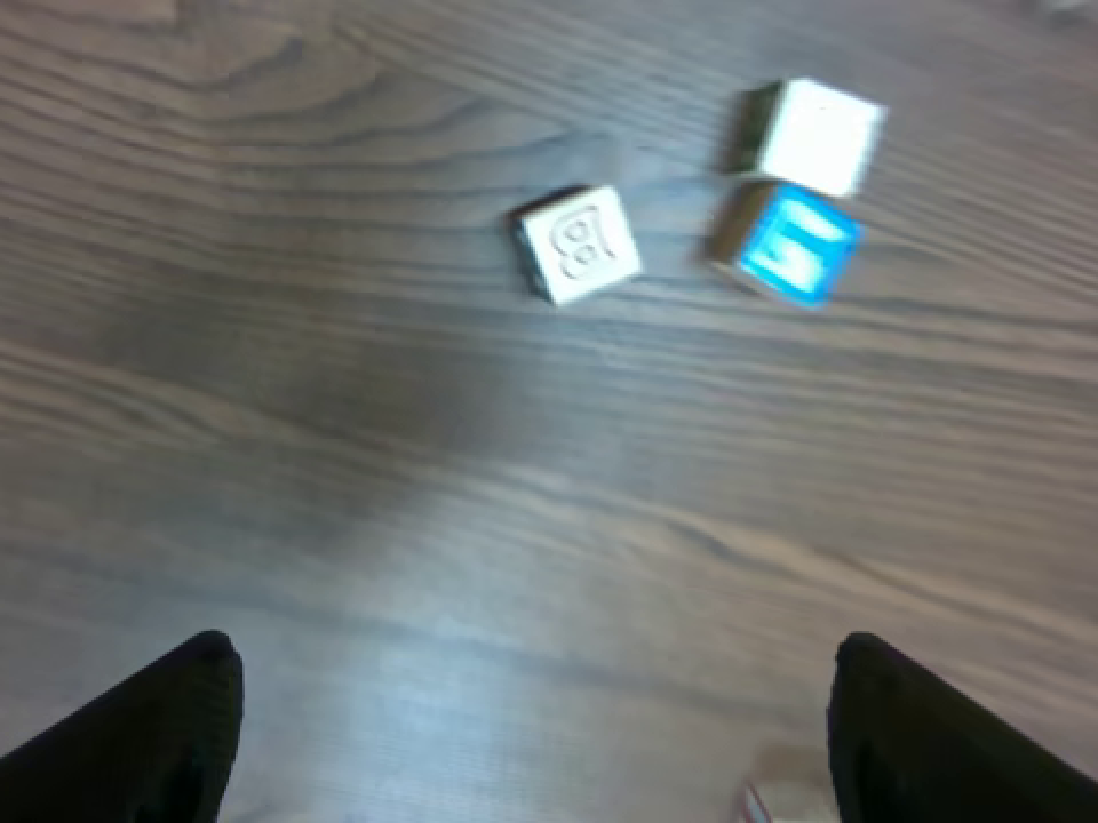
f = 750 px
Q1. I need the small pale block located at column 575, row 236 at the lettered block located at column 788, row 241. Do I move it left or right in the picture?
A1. right

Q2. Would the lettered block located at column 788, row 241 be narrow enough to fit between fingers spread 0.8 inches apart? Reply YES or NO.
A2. NO

